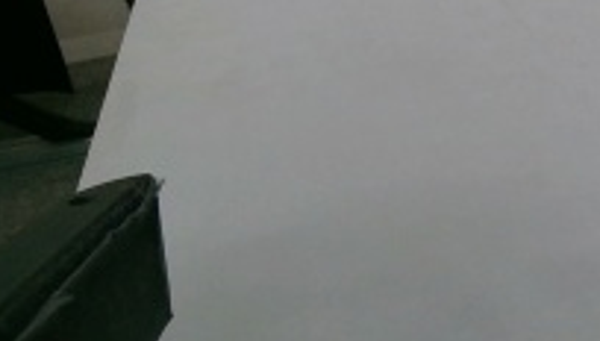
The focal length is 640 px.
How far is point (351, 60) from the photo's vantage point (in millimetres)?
229

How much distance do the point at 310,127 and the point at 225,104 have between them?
0.110 feet

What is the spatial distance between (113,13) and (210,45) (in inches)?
61.79

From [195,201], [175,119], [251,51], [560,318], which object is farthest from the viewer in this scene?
[251,51]

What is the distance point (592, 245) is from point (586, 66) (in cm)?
8.0

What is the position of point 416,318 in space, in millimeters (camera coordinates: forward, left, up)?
(150, -28, -35)

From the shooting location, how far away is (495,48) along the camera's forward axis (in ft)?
0.73

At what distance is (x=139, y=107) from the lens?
227 mm

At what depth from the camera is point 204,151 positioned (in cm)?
20.5

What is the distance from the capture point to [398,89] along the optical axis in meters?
0.21

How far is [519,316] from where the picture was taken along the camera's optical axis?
0.14 meters

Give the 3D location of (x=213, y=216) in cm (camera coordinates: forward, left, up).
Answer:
(18.4, 2.3, -1.3)

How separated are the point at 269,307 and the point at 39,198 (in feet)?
4.28

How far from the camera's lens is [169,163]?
203 mm

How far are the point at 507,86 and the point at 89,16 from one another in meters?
1.67

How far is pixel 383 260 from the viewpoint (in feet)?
0.54

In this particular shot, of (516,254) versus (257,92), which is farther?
(257,92)

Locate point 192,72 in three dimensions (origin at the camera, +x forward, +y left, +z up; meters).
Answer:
(0.237, 0.037, 0.036)

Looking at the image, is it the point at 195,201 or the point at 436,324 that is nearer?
the point at 436,324

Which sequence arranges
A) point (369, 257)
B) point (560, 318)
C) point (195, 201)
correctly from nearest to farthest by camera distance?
point (560, 318) < point (369, 257) < point (195, 201)

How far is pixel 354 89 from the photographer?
21.7cm

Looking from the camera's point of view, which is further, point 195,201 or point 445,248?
point 195,201
